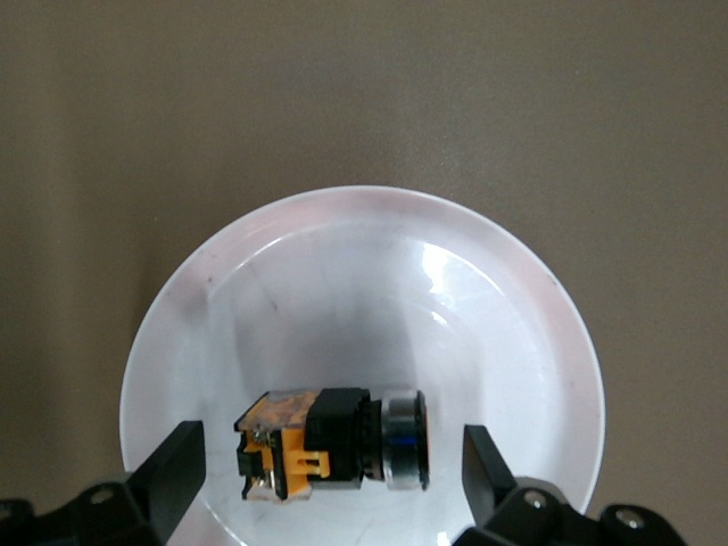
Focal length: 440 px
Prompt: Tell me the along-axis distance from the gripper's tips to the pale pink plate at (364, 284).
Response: 2.1 centimetres

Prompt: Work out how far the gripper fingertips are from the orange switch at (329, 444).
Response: 1.6 centimetres

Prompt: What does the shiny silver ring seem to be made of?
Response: Metal, or a metallic-looking material

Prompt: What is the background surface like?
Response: It is a plain, brownish surface.

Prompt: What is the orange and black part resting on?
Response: A white plate

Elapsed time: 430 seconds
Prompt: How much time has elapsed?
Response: 430 seconds have elapsed.

